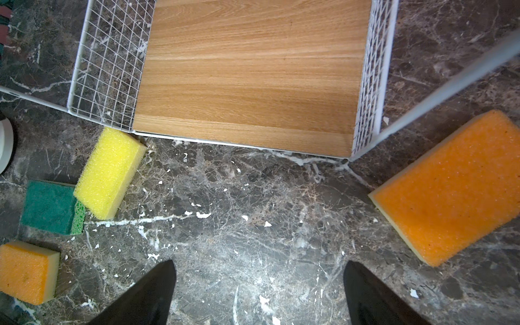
If this image had been mistakenly mirrored left-to-right, on which side of the orange rectangular foam sponge at (452, 198) would the yellow sponge at (114, 159) appear, left or right? Format: JSON
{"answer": "right"}
Placing cropped thumbnails of the yellow sponge at (114, 159) and the orange rectangular foam sponge at (452, 198) side by side in their original left-to-right order, which would be at the right end, the orange rectangular foam sponge at (452, 198) or the yellow sponge at (114, 159)? Format: JSON
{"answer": "the orange rectangular foam sponge"}
Which of the yellow sponge at (114, 159) or the dark-faced green sponge at (53, 210) has the larger y coordinate if y increases downward in the image? Format: JSON
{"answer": "the dark-faced green sponge"}
If the photo were rotated a quarter turn counterclockwise, would the dark-faced green sponge at (53, 210) end up nearer the top or bottom? Format: JSON
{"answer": "bottom"}
If the wrist turned the camera away from the dark-faced green sponge at (53, 210), would it be turning left or right? Format: JSON
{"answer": "right"}
